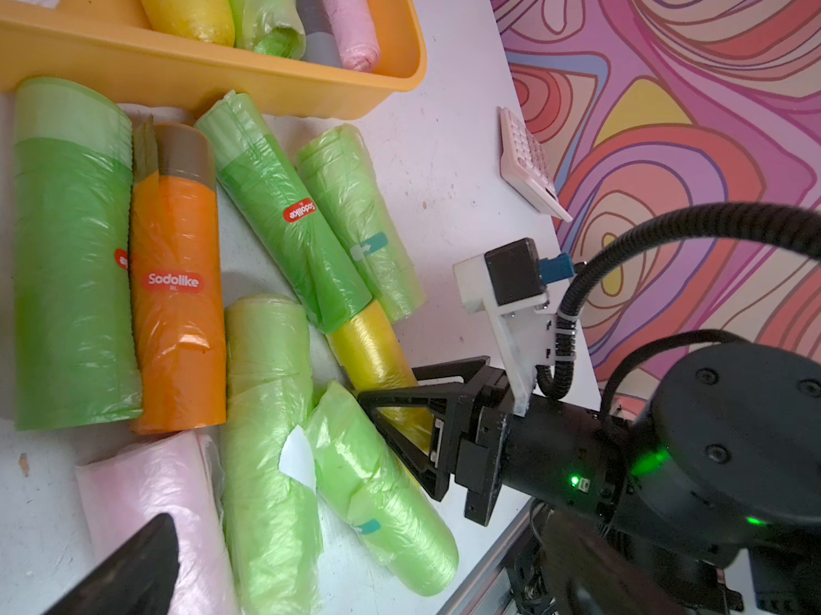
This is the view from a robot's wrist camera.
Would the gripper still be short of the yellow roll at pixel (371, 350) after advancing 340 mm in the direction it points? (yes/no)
No
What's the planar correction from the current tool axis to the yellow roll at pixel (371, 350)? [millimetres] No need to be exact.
10 mm to the right; 42 mm down
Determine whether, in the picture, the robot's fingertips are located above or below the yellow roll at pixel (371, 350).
Below
